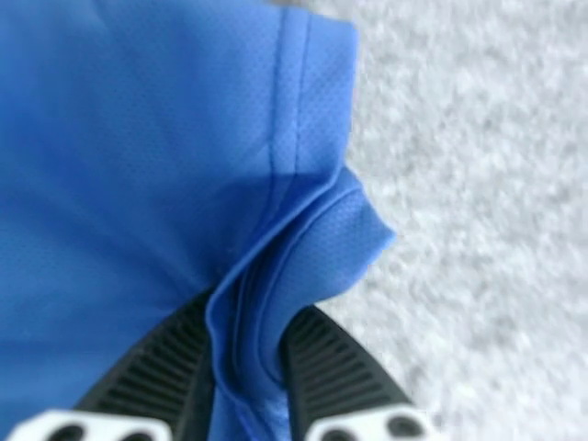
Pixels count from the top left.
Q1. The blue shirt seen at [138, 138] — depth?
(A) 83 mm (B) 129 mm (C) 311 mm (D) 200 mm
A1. B

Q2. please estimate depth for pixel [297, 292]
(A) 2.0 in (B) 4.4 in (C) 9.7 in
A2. B

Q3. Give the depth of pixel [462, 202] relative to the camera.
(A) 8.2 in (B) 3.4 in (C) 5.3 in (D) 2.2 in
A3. C

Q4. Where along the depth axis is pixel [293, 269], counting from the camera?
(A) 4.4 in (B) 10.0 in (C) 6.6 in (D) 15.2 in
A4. A

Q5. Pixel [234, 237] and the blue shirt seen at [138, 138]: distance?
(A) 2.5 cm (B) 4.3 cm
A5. B

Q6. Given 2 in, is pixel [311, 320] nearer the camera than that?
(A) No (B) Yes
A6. A

